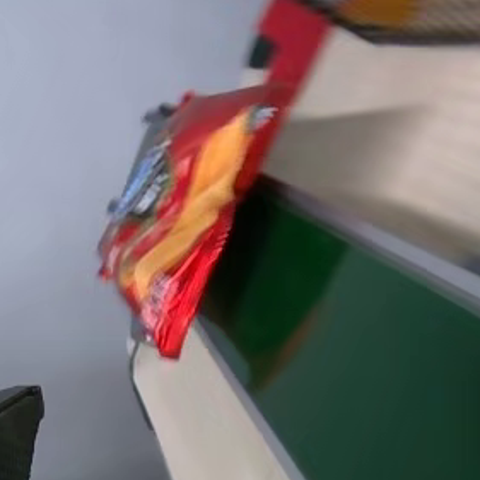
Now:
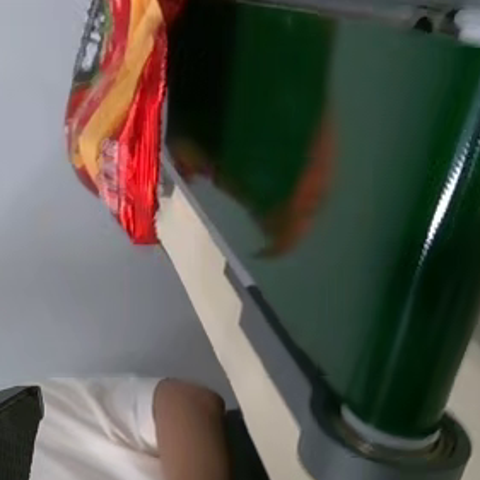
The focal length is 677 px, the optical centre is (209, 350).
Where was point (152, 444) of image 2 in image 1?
out of view
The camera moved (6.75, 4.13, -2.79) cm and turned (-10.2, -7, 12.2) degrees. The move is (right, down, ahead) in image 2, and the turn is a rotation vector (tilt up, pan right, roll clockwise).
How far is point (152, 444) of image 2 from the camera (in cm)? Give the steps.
Match in image 1: out of view, so can't triangulate
Depth by eye: about 82.5 cm
